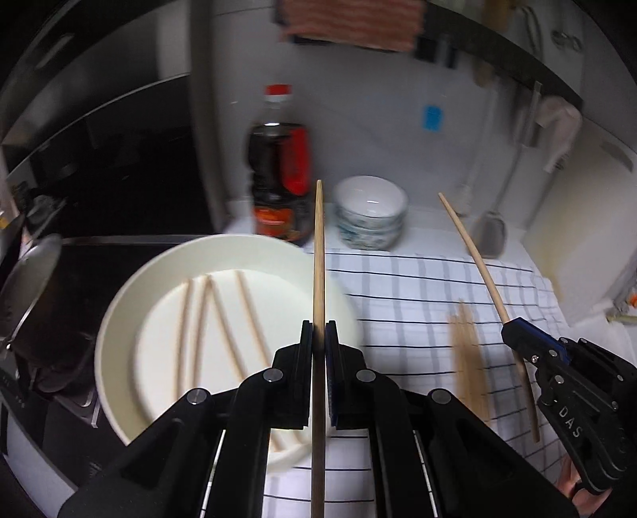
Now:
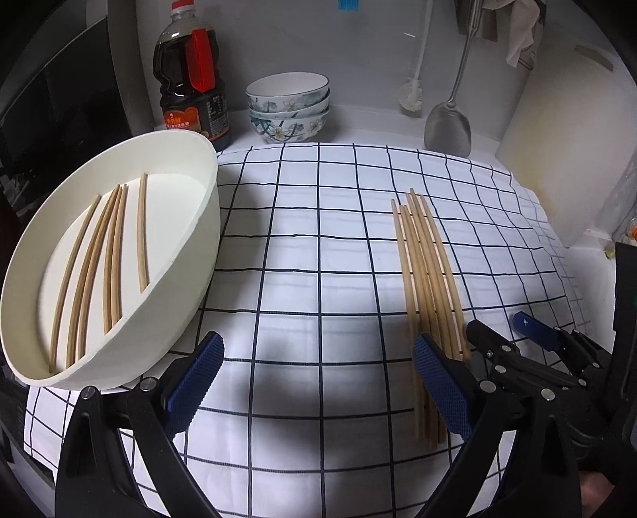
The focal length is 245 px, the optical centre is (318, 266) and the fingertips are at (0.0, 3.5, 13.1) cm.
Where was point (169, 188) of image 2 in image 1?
[273, 291]
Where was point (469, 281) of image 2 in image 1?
[495, 372]
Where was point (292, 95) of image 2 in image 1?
[381, 218]
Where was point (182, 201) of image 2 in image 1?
[293, 310]
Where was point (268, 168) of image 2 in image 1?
[356, 279]
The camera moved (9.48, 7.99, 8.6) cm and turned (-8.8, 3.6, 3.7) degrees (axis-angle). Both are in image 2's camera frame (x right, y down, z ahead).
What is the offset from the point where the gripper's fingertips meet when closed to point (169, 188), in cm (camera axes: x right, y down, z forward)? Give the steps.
Same point in image 1: (273, 291)
Lens distortion: too large to triangulate
Depth ~ 23.2 cm
Right of the camera ~ -17.0 cm
Down from the camera ~ -9.0 cm
From the fingertips = (right, down, depth) - fingertips = (-17.0, -9.0, 23.2) - (0.0, 3.5, 13.1) = (-17.0, -12.5, 10.1) cm
Would the fingertips close on that exact spot? no
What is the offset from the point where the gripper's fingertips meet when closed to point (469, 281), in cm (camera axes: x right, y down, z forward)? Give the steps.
Same point in image 1: (495, 372)
Lens distortion: too large to triangulate
Depth ~ 21.2 cm
Right of the camera ~ 15.2 cm
Down from the camera ~ 1.5 cm
From the fingertips = (right, down, depth) - fingertips = (15.2, 1.5, 21.2) - (0.0, 3.5, 13.1) = (15.2, -2.0, 8.1) cm
Would the fingertips close on that exact spot? no
